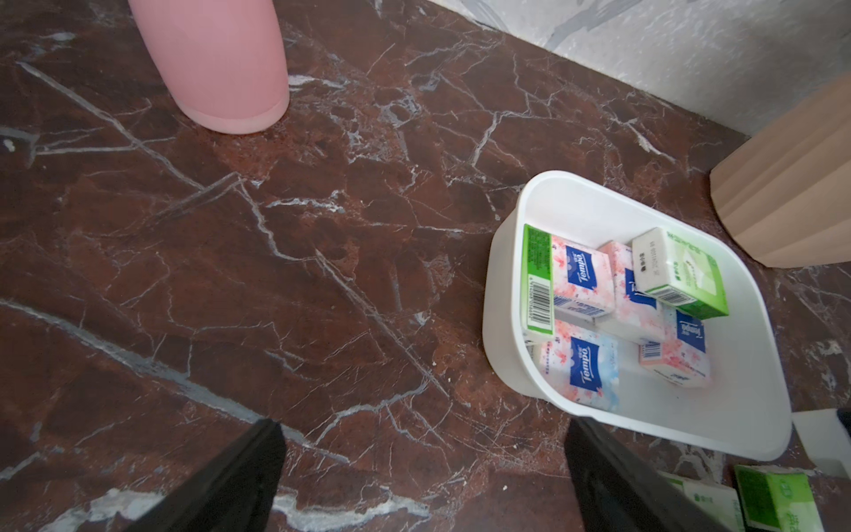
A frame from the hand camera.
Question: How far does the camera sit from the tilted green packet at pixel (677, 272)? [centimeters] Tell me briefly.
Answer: The distance between the lens and the tilted green packet at pixel (677, 272) is 24 centimeters.

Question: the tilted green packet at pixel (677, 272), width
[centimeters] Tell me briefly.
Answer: The true width of the tilted green packet at pixel (677, 272) is 6 centimeters.

